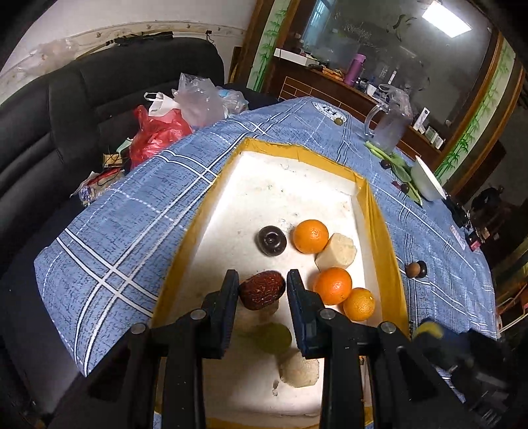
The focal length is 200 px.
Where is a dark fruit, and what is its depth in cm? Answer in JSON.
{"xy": [272, 242], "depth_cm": 17.7}
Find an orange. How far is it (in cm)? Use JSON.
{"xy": [310, 234], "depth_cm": 18.5}
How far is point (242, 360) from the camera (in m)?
0.122
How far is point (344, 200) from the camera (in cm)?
28.6
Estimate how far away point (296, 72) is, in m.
0.989
